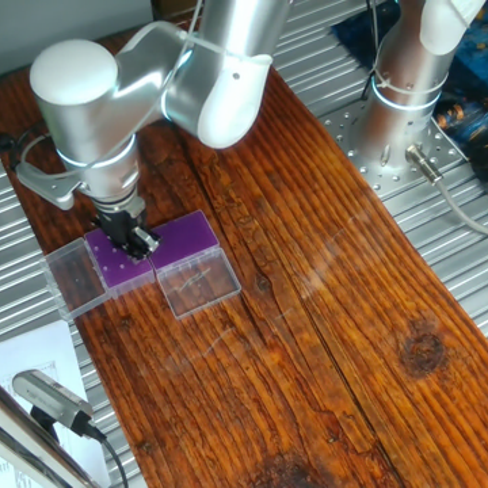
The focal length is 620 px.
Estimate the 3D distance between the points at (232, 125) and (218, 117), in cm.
2.6
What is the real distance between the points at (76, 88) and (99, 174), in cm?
15.4
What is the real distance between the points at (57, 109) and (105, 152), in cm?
8.8
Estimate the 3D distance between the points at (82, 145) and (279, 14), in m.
0.27
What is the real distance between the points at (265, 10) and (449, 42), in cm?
43.9
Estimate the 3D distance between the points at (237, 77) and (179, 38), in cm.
10.6
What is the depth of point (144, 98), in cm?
73.2
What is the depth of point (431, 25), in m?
0.93
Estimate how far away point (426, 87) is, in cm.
106.4
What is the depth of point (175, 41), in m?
0.74
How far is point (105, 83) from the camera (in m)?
0.68
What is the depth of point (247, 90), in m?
0.72
